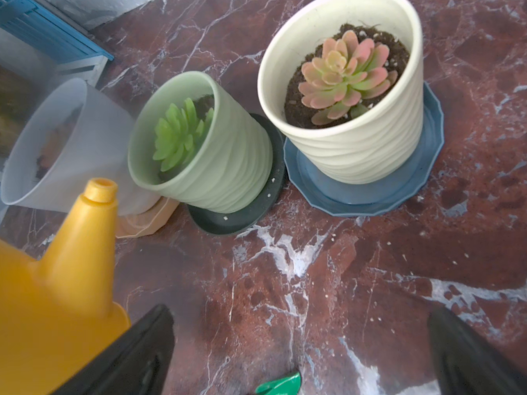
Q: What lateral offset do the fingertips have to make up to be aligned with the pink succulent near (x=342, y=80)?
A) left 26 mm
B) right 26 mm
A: B
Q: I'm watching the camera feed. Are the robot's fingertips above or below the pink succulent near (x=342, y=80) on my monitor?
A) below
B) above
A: A
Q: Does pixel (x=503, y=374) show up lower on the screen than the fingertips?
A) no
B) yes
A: B
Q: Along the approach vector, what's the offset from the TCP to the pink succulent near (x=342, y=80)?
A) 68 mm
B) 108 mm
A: B
